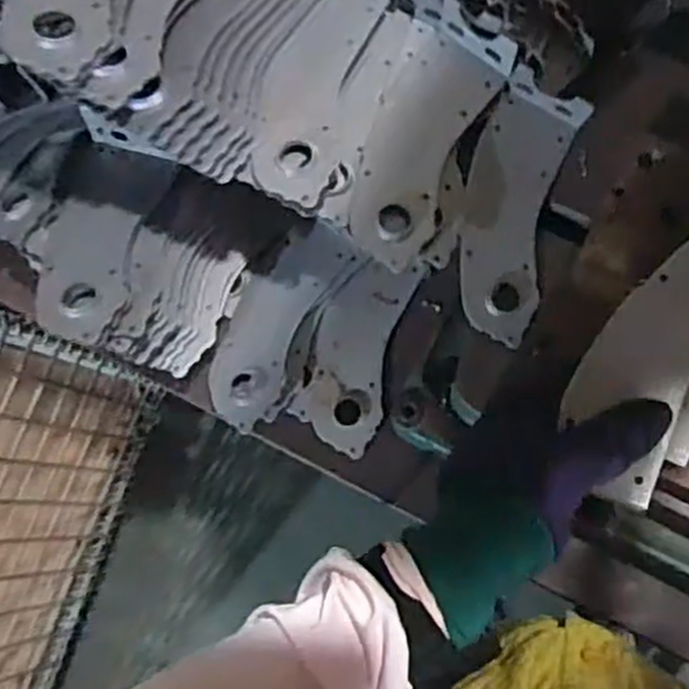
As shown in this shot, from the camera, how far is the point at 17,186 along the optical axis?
0.65m

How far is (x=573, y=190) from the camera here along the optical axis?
57.7cm

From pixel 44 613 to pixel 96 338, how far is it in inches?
32.78

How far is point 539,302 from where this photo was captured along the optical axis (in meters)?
0.56

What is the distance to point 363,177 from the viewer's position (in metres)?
0.55

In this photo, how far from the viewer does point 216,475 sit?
136.7 centimetres

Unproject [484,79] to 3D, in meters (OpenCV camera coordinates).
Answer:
(0.102, -0.186, 0.571)

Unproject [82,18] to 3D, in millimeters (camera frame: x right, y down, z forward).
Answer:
(-141, -180, 484)

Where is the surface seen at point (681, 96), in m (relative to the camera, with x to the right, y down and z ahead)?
(0.251, -0.184, 0.580)

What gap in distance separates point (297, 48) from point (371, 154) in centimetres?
8.3

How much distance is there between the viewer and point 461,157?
572 millimetres

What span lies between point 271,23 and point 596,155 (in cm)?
24.1

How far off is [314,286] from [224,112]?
0.562ft

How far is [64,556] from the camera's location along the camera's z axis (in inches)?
48.72

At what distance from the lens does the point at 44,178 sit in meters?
0.65

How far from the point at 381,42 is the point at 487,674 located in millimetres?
419

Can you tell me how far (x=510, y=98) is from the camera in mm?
579

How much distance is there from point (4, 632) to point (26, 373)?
40.4 cm
